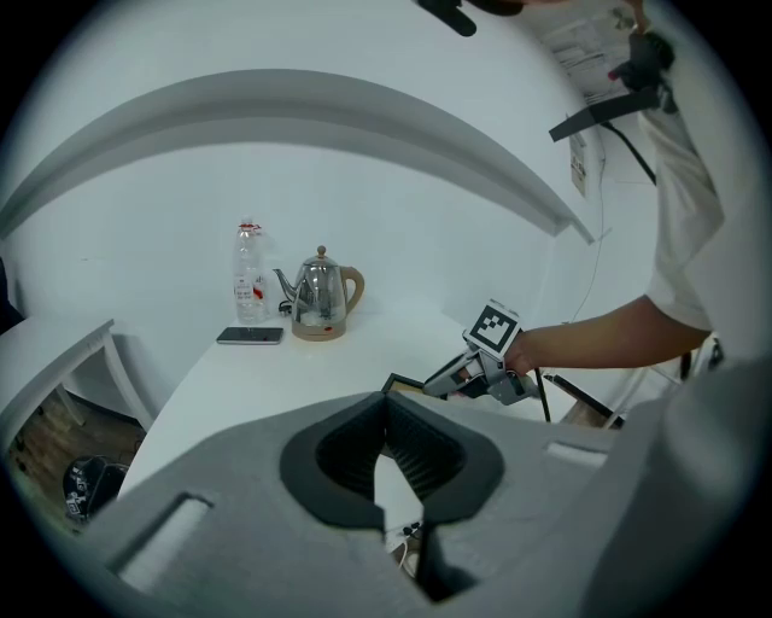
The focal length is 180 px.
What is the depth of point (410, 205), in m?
0.611
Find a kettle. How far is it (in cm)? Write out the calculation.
Pixel: (320, 301)
Edges: (313, 257), (337, 337)
Size in the image = √((337 − 313)² + (337 − 257)²) = 84 px
True size ≈ 22.4 cm
Depth = focal length × true size / size in the image = 180 × 22.4 / 84 = 48.0 cm
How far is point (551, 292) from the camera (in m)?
1.105
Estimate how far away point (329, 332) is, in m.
0.473
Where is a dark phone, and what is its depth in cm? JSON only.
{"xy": [239, 336], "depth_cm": 39.9}
